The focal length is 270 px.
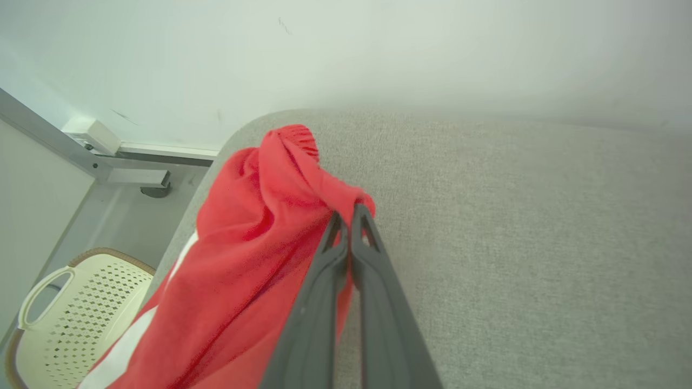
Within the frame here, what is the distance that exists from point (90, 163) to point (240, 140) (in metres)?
0.63

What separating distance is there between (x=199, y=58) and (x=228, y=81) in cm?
5.0

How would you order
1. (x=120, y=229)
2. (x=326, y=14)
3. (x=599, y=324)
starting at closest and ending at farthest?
(x=599, y=324) < (x=326, y=14) < (x=120, y=229)

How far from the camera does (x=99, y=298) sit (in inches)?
19.29

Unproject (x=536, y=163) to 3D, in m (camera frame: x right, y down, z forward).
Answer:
(0.189, -0.043, 0.262)

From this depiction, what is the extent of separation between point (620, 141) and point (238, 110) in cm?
53.4

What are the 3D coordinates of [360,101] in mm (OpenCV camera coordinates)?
(20, -166, 416)

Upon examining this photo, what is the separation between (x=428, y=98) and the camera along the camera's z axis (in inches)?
15.57

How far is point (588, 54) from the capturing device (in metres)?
0.31

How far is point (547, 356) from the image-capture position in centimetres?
16.7

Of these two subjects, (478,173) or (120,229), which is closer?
(478,173)

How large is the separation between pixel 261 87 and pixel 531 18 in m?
0.37

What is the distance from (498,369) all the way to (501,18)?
0.36m

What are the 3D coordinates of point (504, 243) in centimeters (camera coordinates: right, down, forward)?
(12.6, 3.0, 21.1)

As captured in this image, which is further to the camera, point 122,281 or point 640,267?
point 122,281

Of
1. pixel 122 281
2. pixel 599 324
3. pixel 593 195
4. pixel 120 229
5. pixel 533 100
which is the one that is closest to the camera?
pixel 599 324

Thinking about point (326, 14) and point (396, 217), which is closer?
point (396, 217)

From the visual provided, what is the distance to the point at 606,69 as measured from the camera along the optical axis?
1.058 ft

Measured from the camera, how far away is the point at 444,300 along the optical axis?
0.627 feet

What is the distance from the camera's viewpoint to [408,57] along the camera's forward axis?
1.151 ft

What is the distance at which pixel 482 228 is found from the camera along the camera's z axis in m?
0.22

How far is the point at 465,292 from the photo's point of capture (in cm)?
19.2

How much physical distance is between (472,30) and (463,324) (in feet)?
1.08
